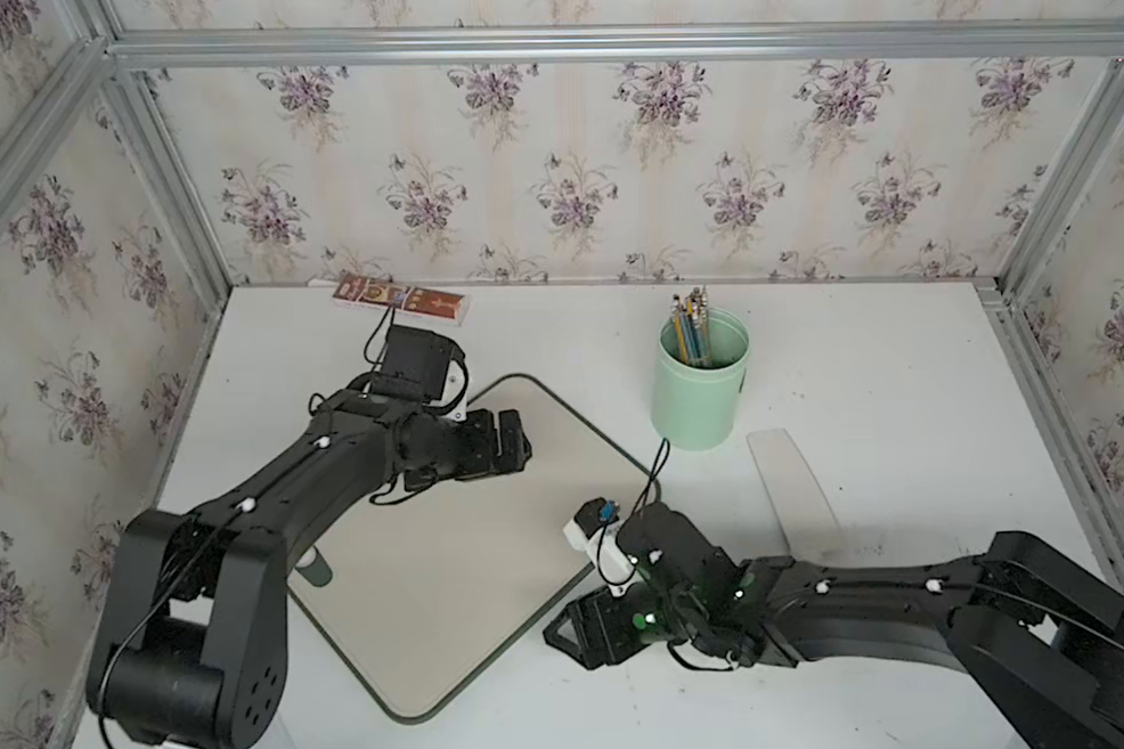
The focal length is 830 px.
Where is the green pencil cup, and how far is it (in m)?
(694, 406), 1.016 m
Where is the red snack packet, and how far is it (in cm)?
(352, 290), 120.5 cm
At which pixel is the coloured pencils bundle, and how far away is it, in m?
(690, 317), 0.954 m
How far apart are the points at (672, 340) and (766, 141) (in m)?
0.33
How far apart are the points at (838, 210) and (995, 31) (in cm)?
30.4
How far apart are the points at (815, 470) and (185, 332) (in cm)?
88.2
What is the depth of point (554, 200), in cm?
117.4
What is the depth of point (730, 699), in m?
0.85
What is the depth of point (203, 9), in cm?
95.8
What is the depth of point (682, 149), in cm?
111.6
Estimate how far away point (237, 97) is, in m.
1.05
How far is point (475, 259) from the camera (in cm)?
123.9
